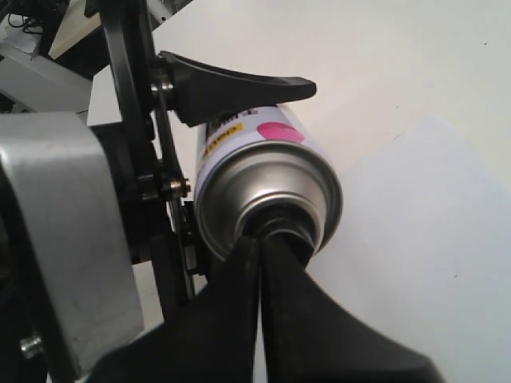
Before grasping the paper at (416, 261), does the gripper need to go left? Reply YES or NO. Answer: NO
distance from fingertips to the can at (267, 179)? Reply in plain English. Answer: Straight-line range from the fingertips to the can at (267, 179): 4.5 cm.
Report the distance the paper at (416, 261) lies ahead of the fingertips along the gripper's heading. Reply in plain English. Answer: Along where the gripper points, the separation between its tips and the paper at (416, 261) is 11.5 cm.
